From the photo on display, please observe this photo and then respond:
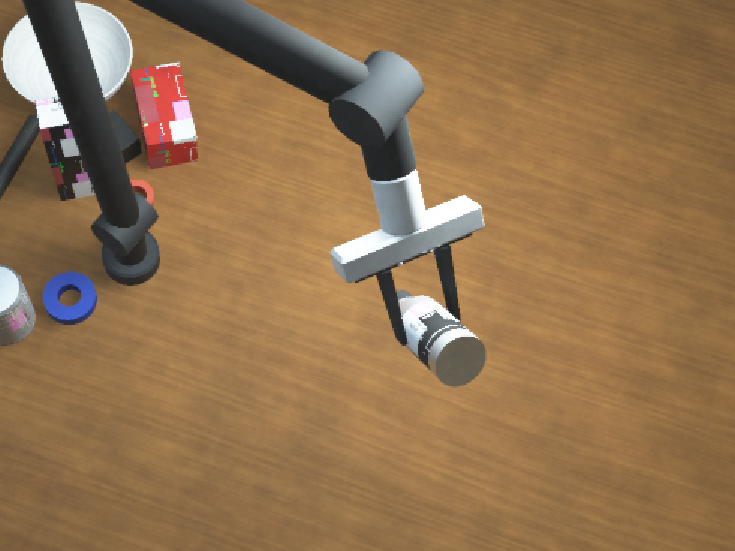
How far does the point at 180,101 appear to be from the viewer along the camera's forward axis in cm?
148.1

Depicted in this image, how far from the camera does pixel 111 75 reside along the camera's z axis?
5.092 ft

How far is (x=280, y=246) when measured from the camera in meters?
1.489

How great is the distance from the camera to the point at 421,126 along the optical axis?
1.596 meters

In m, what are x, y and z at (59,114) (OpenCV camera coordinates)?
(-0.389, -0.203, 1.304)

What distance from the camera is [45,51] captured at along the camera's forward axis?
3.289 ft

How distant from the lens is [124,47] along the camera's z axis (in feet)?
5.048

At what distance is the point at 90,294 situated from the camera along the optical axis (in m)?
1.406

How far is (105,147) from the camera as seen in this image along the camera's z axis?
1.155m

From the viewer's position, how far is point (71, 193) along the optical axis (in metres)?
1.462
